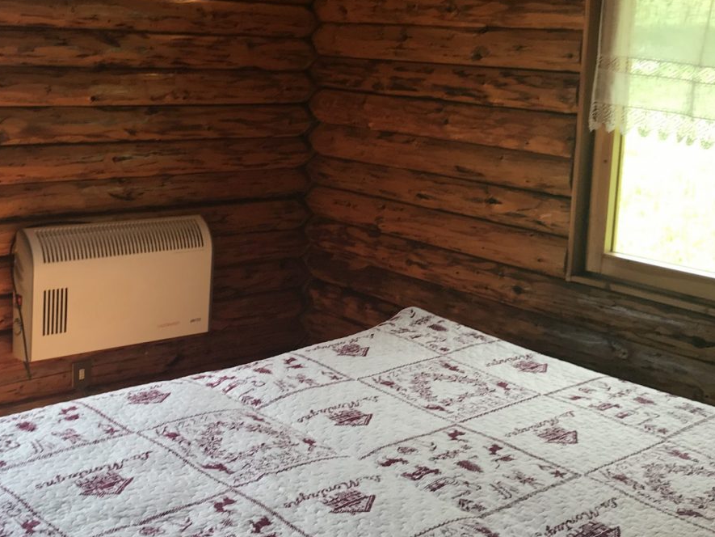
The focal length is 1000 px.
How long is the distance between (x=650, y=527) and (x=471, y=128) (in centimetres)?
183

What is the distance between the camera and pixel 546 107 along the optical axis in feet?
11.2

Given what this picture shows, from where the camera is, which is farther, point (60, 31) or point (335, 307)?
point (335, 307)

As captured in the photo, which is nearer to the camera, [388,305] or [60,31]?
[60,31]

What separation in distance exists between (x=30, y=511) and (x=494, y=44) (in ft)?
7.52

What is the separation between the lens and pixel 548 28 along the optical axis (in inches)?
132

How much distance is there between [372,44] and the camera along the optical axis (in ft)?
13.0

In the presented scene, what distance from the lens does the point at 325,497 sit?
2157 mm

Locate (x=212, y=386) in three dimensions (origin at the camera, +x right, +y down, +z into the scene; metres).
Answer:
(-0.40, 0.33, 2.77)

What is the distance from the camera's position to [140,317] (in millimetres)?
3710

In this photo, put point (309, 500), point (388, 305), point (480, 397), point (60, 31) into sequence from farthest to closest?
point (388, 305)
point (60, 31)
point (480, 397)
point (309, 500)

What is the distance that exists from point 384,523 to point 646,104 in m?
1.69

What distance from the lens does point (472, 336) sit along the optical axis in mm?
3364

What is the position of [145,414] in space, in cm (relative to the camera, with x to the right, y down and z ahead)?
(-54, 37, 253)

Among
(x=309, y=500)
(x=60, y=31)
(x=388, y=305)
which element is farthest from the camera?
(x=388, y=305)

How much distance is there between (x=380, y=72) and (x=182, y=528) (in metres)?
2.40

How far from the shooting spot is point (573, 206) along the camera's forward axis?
11.1ft

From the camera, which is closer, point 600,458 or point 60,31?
point 600,458

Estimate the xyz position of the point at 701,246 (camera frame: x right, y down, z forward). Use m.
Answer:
(1.03, -0.07, 3.14)

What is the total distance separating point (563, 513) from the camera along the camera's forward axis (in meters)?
2.17

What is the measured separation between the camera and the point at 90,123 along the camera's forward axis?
356 cm

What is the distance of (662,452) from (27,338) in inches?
82.7

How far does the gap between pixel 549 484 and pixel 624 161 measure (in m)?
1.36
